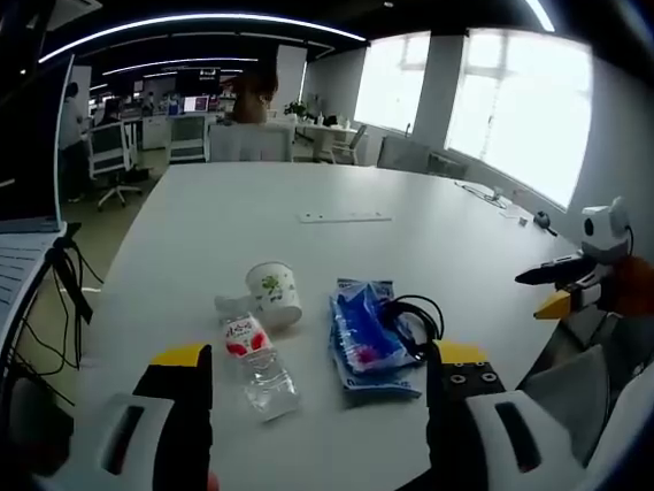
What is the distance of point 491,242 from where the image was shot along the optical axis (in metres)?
0.747

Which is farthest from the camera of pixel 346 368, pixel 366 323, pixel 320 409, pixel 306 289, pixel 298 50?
pixel 298 50

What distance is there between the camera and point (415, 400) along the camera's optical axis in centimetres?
25.6

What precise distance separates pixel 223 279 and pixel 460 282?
505 millimetres

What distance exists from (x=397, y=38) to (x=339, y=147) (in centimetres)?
255.8

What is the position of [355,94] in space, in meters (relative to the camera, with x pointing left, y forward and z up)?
(-0.624, 4.358, 3.143)

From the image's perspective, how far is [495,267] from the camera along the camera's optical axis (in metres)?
0.594

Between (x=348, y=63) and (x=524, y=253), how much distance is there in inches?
217.21

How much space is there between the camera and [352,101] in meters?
4.511

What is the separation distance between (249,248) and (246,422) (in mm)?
345

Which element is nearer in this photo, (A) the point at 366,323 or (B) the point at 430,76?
(A) the point at 366,323

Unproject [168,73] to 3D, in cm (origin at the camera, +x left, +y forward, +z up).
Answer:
(425.2, 422.9, 465.1)

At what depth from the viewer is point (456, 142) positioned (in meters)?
2.612

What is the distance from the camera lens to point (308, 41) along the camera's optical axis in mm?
4317

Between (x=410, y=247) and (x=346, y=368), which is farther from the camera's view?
(x=410, y=247)

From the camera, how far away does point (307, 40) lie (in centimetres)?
412.0

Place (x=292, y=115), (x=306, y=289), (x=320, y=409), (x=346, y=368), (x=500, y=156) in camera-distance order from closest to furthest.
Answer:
(x=320, y=409), (x=346, y=368), (x=306, y=289), (x=500, y=156), (x=292, y=115)

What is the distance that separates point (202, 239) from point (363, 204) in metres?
0.526

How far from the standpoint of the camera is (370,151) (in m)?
4.196

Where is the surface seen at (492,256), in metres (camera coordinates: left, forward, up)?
(-0.533, 0.649, -0.039)

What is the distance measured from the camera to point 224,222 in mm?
553

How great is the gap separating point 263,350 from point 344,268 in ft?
0.893

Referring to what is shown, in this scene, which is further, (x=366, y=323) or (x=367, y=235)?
(x=367, y=235)
